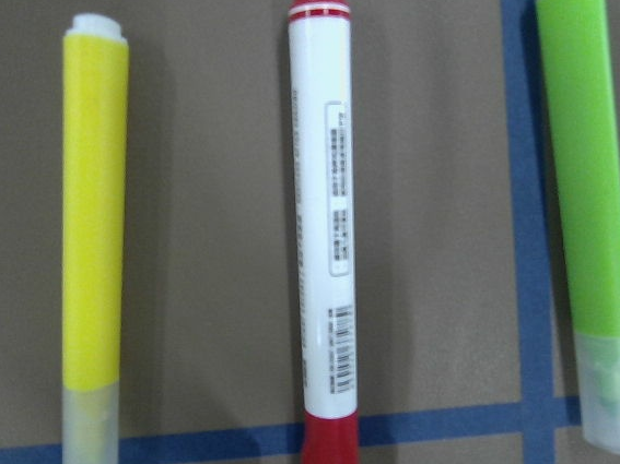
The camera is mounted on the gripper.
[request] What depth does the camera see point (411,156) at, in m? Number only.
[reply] 0.144
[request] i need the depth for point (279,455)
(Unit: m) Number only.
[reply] 0.155
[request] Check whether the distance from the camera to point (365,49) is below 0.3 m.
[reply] Yes
